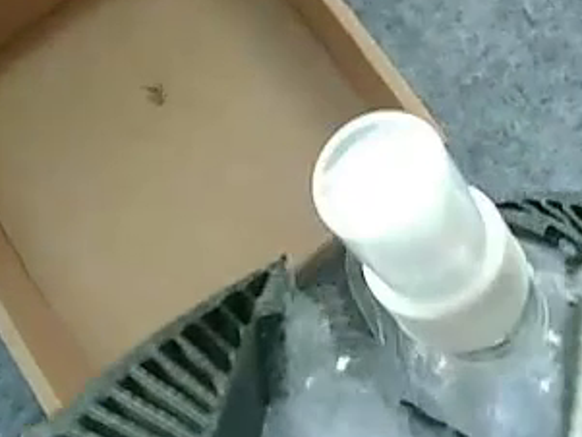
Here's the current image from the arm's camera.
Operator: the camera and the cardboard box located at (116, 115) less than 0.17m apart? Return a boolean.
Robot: false
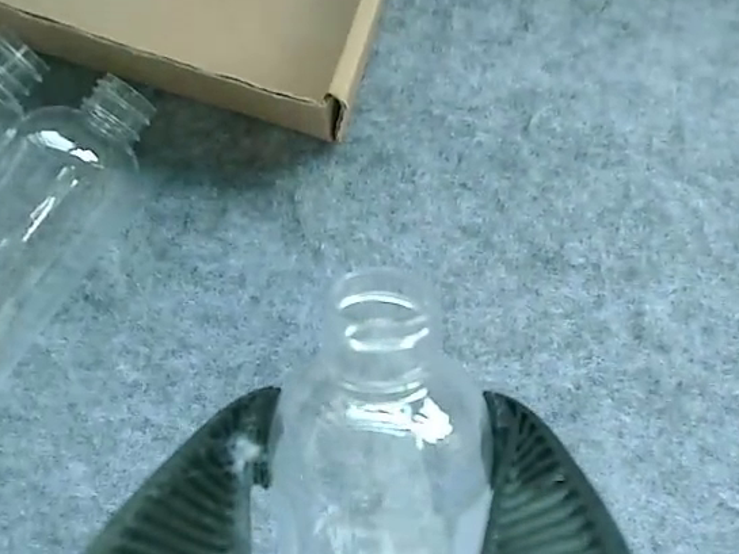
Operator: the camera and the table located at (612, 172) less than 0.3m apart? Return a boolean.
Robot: true
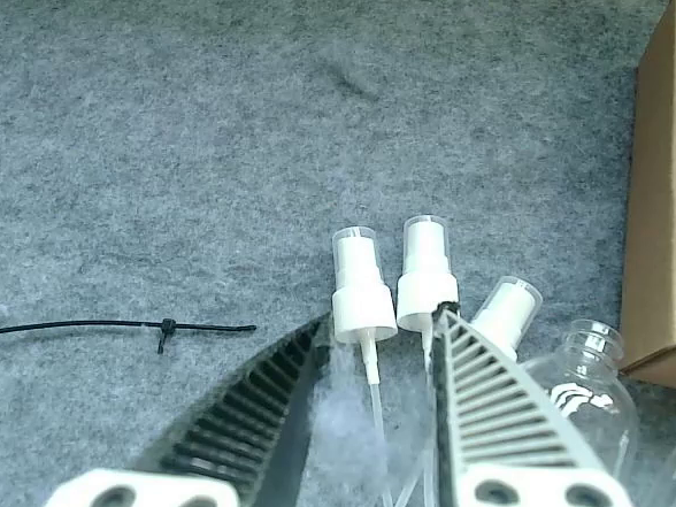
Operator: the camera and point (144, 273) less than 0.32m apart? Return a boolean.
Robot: true
